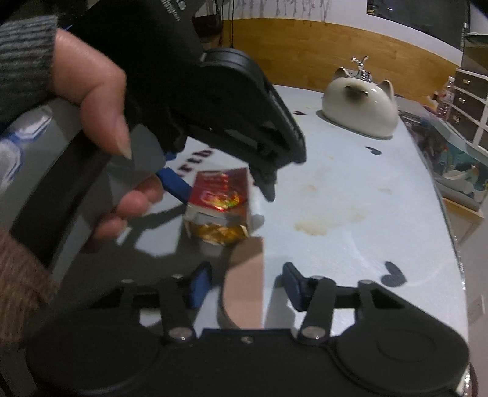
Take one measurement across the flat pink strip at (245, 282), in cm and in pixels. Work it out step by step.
True size ≈ 2.5 cm
Edge pixels: (223, 282), (264, 282)
Size in the image = 264 - 223 = 41 px
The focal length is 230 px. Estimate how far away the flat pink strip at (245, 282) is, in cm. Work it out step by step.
Depth = focal length · true size / size in the image = 230 · 2.5 / 41 = 14.0 cm
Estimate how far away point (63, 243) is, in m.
0.071
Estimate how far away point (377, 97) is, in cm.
34.4
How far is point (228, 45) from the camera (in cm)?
118.9
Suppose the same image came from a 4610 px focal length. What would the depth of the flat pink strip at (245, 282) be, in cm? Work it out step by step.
Depth = focal length · true size / size in the image = 4610 · 2.5 / 41 = 281.1 cm
